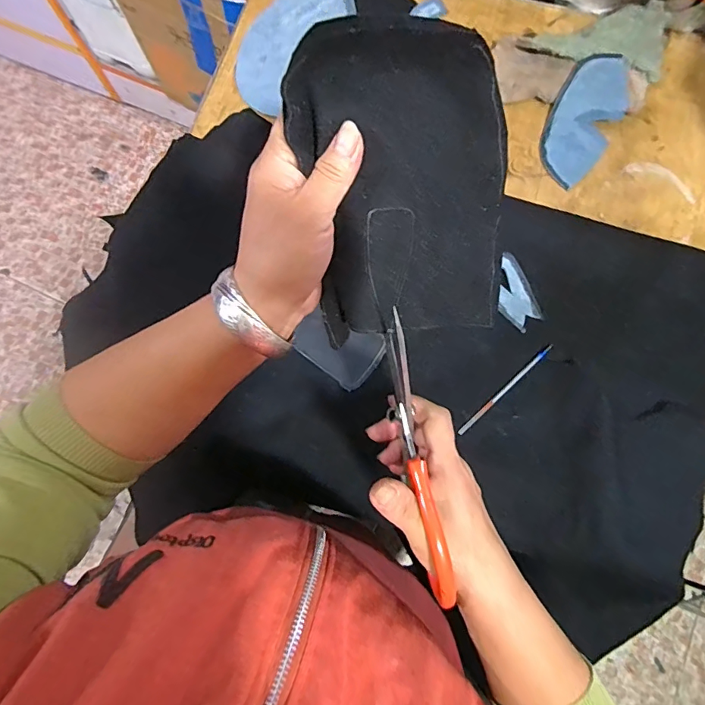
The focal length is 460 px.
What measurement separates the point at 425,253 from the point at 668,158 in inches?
16.11

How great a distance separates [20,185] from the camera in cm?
120.1

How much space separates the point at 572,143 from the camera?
0.513 m

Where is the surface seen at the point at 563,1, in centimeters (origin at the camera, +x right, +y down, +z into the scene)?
(26.0, -43.2, 57.1)

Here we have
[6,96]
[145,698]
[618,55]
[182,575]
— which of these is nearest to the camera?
[145,698]

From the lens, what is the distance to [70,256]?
111.6 centimetres

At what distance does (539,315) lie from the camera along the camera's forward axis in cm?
47.2

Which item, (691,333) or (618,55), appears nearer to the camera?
(691,333)

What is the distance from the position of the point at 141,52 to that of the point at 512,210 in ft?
3.069

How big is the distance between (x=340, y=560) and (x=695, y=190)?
20.72 inches

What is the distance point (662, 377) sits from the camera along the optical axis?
1.462 ft

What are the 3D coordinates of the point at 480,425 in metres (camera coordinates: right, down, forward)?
(0.123, 0.070, 0.445)

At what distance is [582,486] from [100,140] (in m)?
1.361

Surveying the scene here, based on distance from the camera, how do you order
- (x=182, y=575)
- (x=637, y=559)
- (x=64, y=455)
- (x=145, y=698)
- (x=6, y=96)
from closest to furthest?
(x=145, y=698)
(x=182, y=575)
(x=64, y=455)
(x=637, y=559)
(x=6, y=96)

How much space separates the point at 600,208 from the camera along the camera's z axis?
50.3 cm

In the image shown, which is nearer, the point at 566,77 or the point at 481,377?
the point at 481,377

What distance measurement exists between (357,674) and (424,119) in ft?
1.014

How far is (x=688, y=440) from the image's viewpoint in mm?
429

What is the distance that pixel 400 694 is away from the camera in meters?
0.246

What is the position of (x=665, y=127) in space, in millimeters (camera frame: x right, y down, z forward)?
(356, -256, 528)

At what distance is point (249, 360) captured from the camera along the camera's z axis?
282 mm

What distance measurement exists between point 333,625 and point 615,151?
0.552 m

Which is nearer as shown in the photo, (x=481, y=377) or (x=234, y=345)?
(x=234, y=345)
